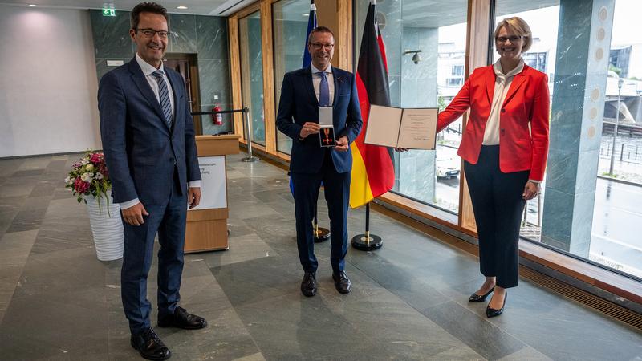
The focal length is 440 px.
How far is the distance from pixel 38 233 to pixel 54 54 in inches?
233

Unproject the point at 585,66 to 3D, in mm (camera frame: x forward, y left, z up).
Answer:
(3152, -1893, 818)

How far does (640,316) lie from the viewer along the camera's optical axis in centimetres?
257

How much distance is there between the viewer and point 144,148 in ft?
6.77

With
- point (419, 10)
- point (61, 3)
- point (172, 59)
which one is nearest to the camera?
point (419, 10)

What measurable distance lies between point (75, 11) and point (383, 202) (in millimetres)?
7749

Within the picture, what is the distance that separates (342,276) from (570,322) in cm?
141

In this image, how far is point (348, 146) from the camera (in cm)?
274

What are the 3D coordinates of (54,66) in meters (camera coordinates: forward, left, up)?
(8.80, 5.33, 2.27)

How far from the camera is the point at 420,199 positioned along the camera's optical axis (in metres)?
4.98

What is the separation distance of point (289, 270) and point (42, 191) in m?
4.57

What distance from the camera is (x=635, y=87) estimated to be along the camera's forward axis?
9.51 ft

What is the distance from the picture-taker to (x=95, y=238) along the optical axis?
364cm

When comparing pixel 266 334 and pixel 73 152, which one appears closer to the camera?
pixel 266 334

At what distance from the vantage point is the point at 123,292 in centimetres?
222

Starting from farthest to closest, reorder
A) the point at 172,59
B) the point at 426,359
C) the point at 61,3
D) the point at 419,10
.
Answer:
the point at 172,59 > the point at 61,3 > the point at 419,10 > the point at 426,359

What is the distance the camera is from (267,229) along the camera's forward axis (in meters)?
4.36

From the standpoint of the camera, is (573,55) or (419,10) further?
(419,10)

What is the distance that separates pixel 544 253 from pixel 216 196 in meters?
2.59

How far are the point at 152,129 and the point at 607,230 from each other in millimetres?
3166

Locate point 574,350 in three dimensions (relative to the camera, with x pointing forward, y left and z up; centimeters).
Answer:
(231, -133, -89)

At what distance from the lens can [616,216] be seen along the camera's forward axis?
315 cm
